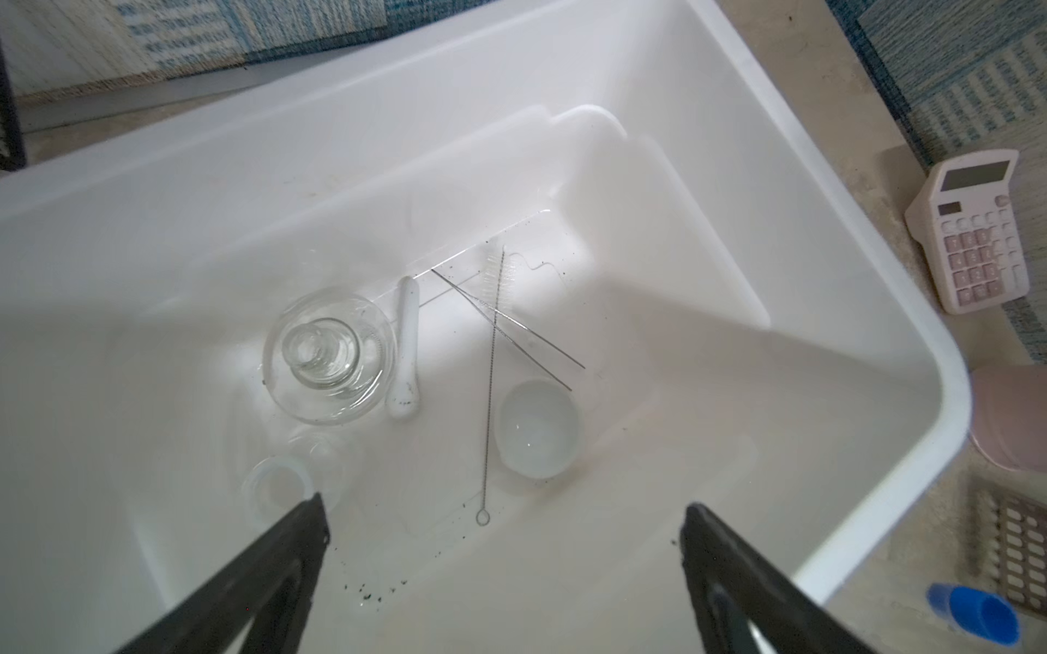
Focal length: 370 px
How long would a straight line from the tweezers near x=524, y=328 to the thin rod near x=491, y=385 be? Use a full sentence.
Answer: A straight line from the tweezers to the thin rod would be 5.0 centimeters long.
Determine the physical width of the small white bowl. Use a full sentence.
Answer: The width across the small white bowl works out to 6.7 centimeters.
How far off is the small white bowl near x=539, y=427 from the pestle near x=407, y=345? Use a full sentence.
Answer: The segment joining the pestle and the small white bowl has a length of 11.6 centimeters.
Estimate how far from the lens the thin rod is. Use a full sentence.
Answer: From the lens, the thin rod is about 28.3 centimeters away.
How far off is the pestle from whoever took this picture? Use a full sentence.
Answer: The pestle appears at a camera distance of 27.6 centimeters.
